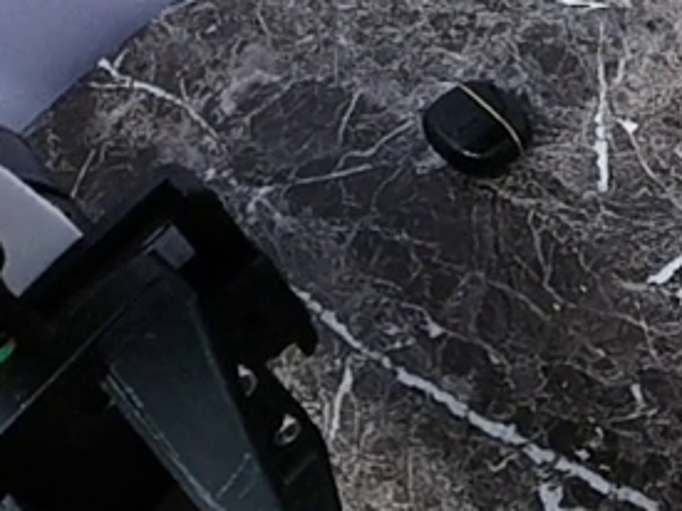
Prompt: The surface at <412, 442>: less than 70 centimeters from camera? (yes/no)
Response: yes

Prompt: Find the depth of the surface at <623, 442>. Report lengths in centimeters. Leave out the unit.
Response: 31

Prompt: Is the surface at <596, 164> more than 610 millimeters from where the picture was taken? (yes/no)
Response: no

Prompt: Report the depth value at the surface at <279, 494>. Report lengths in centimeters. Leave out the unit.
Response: 13

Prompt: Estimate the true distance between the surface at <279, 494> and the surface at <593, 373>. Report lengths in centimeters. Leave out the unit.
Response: 23

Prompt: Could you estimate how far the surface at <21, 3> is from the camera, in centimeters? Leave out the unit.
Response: 58

